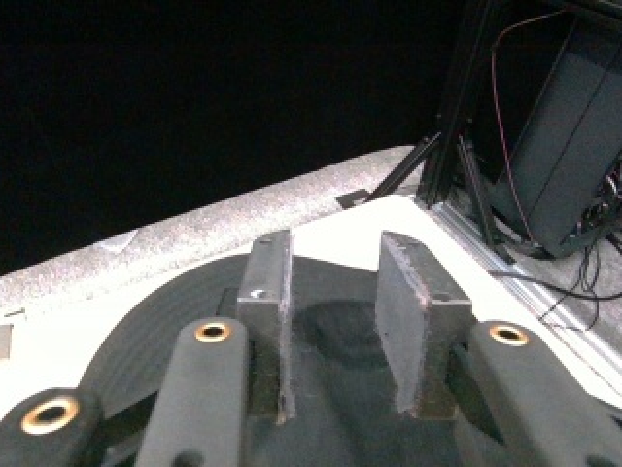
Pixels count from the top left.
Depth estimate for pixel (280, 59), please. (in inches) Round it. Its depth is about 43 inches.
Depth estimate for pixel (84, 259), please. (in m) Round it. 1.15 metres, roughly.
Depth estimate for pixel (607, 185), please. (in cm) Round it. Roughly 130 centimetres.
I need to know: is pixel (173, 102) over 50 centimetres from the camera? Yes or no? Yes
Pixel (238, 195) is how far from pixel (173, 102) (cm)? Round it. 39 centimetres
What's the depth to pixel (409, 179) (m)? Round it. Somewhere near 1.62 metres.
